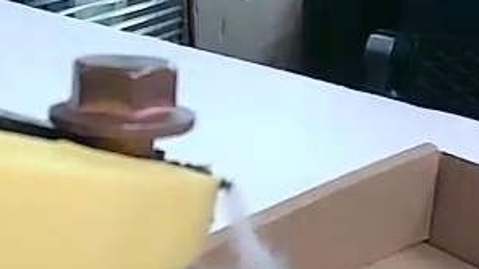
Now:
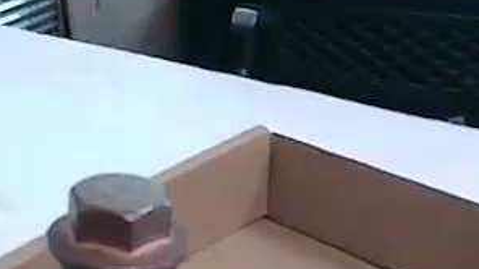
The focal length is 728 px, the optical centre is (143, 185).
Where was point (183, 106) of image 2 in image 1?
[326, 122]
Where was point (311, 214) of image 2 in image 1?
out of view
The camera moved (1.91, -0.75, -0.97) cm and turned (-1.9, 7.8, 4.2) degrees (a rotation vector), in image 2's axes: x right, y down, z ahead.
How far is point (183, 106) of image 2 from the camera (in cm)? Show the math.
Match in image 1: (326, 122)
Lens distortion: small
Without the rotation = (326, 122) rotated by (1.9, -7.8, -4.2) degrees = (218, 90)
Parallax in x = 218 - 183 = 35 px
Pixels from centre = 218 - 143 = 75 px
Depth = (focal length * move right - pixels from centre * move ahead) / parallax = (728 * 1.91 - 75 * (-0.97)) / 35 = (1390.48 - (-72.75)) / 35 = 1463.23 / 35 = 41.8 cm
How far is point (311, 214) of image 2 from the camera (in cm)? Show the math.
Match in image 1: out of view, so can't triangulate
Estimated depth ≈ 29.2 cm
